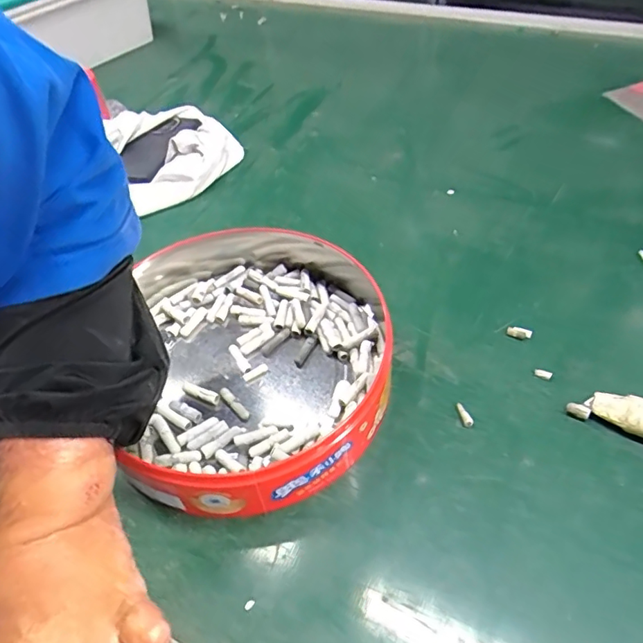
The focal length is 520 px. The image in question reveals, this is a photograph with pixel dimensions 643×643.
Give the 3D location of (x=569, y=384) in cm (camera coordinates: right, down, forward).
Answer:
(20.2, 5.1, 42.2)

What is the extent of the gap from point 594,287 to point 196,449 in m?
0.391

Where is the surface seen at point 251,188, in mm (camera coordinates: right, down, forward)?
(-90, -171, 668)

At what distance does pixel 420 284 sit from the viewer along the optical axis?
52.9cm

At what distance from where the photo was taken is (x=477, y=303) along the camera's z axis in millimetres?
501

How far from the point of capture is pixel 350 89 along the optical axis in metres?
0.933

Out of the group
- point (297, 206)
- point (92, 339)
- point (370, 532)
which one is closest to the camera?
point (92, 339)

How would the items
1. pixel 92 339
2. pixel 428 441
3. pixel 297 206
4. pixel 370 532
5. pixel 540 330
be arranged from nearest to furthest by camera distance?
pixel 92 339, pixel 370 532, pixel 428 441, pixel 540 330, pixel 297 206

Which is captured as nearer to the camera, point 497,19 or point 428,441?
point 428,441

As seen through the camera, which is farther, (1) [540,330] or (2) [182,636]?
(1) [540,330]

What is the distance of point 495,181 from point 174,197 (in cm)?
40.3

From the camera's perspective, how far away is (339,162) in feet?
2.281

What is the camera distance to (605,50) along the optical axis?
0.817m

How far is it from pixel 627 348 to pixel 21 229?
0.446 metres

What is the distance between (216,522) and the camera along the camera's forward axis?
372 mm

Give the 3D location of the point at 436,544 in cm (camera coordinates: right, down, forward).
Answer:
(7.8, 15.1, 35.1)

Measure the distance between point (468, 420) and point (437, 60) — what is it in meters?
0.907

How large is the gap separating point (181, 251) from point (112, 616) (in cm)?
37.7

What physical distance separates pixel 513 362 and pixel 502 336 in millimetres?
30

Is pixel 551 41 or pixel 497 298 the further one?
pixel 551 41

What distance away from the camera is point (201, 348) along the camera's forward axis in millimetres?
481

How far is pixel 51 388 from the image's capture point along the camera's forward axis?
272 mm

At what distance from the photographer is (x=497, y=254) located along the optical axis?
55.4 centimetres
